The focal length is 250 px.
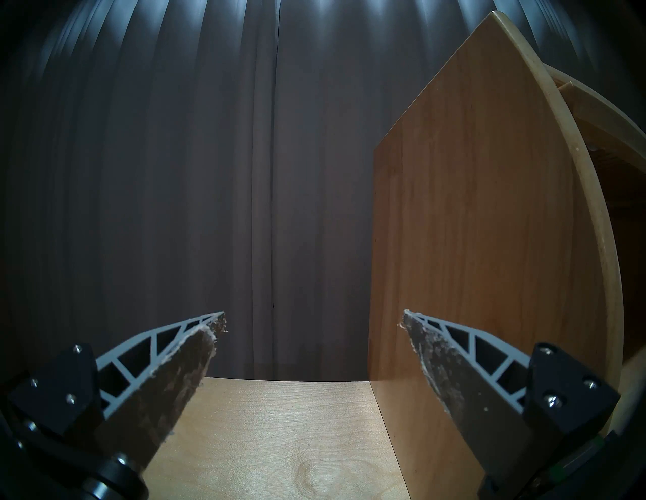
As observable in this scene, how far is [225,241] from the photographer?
91.8cm

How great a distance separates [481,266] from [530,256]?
0.122 ft

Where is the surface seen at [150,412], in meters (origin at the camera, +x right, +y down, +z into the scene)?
(-0.045, 0.044, 0.055)

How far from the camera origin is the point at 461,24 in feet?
3.01

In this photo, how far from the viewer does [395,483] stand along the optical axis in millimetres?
215

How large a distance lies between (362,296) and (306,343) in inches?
11.39

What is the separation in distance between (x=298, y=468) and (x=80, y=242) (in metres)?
1.24

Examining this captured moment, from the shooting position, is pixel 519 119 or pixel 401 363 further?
pixel 401 363

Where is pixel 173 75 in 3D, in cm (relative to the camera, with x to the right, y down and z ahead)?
(-60.5, -72.3, 88.1)

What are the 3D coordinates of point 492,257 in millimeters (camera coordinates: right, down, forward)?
(97, 5, 129)

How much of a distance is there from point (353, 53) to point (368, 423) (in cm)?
121.6

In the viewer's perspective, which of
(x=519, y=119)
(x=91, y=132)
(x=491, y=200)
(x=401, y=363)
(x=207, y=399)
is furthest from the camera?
(x=91, y=132)

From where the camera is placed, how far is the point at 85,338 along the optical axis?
91.6 centimetres

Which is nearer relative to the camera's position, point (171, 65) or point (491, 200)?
point (491, 200)

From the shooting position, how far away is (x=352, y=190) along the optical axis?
37.17 inches

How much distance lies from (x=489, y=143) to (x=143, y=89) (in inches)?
50.81

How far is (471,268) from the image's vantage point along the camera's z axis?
5.86 inches

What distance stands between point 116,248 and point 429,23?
5.587ft

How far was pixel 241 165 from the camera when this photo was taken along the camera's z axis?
2.969 feet

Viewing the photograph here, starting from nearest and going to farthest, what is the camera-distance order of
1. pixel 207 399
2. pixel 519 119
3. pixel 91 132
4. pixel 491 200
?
pixel 519 119
pixel 491 200
pixel 207 399
pixel 91 132

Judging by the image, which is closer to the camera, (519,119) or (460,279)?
(519,119)

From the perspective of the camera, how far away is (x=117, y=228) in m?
0.90

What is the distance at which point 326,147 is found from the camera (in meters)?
0.93
